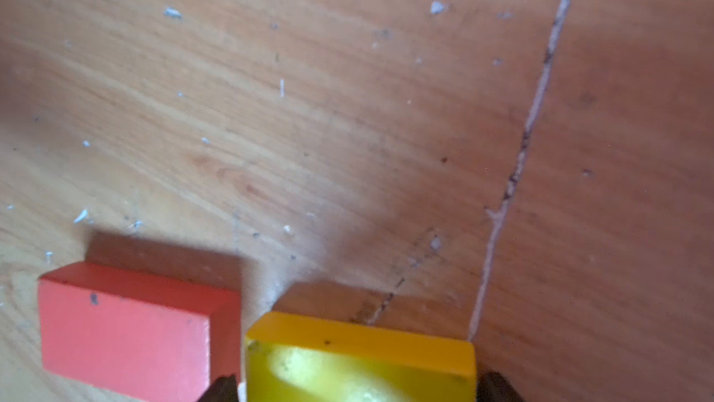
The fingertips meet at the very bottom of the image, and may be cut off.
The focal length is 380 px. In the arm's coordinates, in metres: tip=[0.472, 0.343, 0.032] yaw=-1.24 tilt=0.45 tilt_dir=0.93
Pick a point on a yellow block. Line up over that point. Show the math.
Yellow block: pixel (356, 401)
Going straight down, the gripper lands at: (362, 398)
Offset right in the image ≈ -0.001 m
Offset up in the image ≈ 0.003 m
Image right, in the arm's axes = (cos(yaw), sin(yaw)) = (cos(-1.24), sin(-1.24)) = (0.325, -0.946)
Image up, in the arm's axes = (-sin(yaw), cos(yaw)) = (0.946, 0.325)
Move = offset right * image right + offset up * image up = -0.001 * (0.325, -0.946) + 0.003 * (0.946, 0.325) = (0.003, 0.002) m
Target = tip + move = (0.472, 0.343) + (0.003, 0.002) = (0.475, 0.345) m
Length of the move = sqrt(0.003^2 + 0.002^2) = 0.004 m
Lined up to begin with (within 0.02 m)? 0.004 < 0.02, so yes
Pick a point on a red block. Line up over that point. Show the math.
Red block: pixel (124, 325)
Going straight down, the gripper lands at: (362, 398)
Offset right in the image ≈ -0.071 m
Offset up in the image ≈ 0.011 m
Image right, in the arm's axes = (cos(yaw), sin(yaw)) = (cos(-1.24), sin(-1.24)) = (0.325, -0.946)
Image up, in the arm's axes = (-sin(yaw), cos(yaw)) = (0.946, 0.325)
Move = offset right * image right + offset up * image up = -0.071 * (0.325, -0.946) + 0.011 * (0.946, 0.325) = (-0.013, 0.071) m
Target = tip + move = (0.472, 0.343) + (-0.013, 0.071) = (0.459, 0.414) m
Length of the move = sqrt((-0.013)^2 + 0.071^2) = 0.072 m
Lined up to begin with (within 0.02 m)? 0.072 >= 0.02, so no
